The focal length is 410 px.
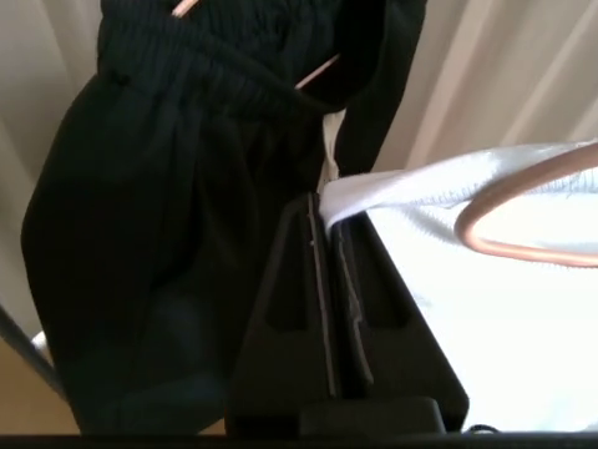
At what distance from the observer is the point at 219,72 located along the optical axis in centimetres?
22.5

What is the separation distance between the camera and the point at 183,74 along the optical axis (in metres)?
0.214

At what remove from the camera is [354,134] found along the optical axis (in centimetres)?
37.5

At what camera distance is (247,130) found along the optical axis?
268mm

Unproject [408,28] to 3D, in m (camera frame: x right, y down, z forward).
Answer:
(0.096, -0.174, 0.361)

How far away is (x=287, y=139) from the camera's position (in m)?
0.326

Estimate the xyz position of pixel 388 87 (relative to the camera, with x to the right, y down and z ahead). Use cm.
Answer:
(7.8, -12.1, 36.1)

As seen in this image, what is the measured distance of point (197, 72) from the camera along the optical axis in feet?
0.720

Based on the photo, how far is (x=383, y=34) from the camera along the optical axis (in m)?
0.330

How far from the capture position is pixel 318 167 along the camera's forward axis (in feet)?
1.248

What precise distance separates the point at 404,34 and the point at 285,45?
121 mm

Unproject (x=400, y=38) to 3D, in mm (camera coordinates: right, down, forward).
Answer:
(87, -161, 351)

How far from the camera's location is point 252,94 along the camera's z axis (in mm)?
250

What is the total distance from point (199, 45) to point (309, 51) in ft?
0.466
